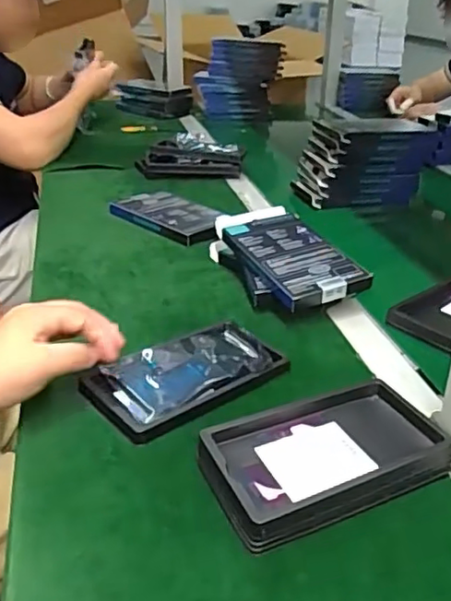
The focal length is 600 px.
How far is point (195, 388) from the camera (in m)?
0.503
